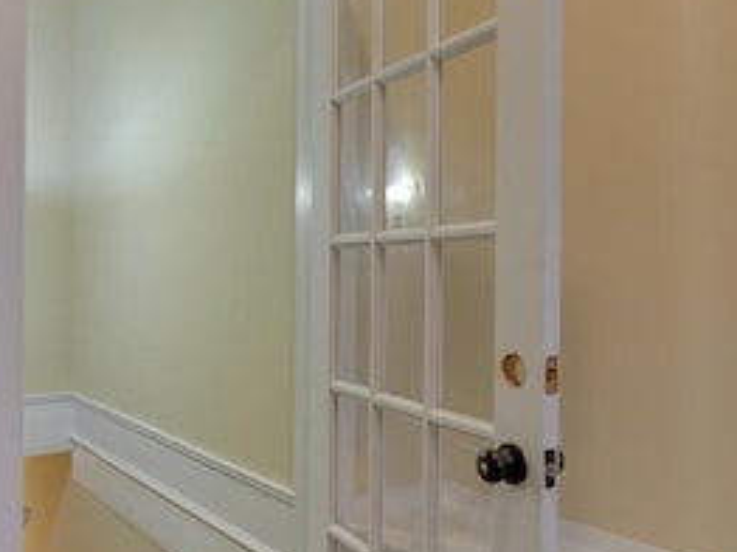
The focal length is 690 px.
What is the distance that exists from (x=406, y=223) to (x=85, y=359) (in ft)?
8.47

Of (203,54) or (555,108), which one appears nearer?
(555,108)

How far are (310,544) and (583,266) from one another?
97 cm

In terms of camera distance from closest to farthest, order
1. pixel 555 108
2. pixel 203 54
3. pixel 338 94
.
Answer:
pixel 555 108 < pixel 338 94 < pixel 203 54

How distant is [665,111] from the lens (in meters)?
1.66

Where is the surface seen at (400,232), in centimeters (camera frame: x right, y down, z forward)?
(5, -9, 145)

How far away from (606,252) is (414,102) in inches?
23.9

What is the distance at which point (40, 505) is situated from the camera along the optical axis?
12.0 ft

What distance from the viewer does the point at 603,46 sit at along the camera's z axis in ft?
5.77

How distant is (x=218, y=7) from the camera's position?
2508 millimetres

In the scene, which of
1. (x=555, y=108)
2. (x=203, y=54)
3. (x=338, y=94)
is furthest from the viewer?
(x=203, y=54)

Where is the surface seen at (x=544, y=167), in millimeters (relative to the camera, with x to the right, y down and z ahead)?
(250, -166, 1115)

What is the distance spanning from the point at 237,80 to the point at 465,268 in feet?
4.56

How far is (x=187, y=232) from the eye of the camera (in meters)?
2.67

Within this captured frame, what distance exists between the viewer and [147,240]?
293cm

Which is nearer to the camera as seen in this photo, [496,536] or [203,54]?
[496,536]

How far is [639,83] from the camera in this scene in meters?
1.70

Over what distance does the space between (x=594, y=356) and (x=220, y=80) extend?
5.25 feet

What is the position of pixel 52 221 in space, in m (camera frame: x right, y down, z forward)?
(-1.80, -0.31, 3.57)

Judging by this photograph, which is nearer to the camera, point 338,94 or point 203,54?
point 338,94

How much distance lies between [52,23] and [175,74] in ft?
4.42

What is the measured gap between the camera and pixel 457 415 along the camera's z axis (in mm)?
1336

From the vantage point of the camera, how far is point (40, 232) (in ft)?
11.5
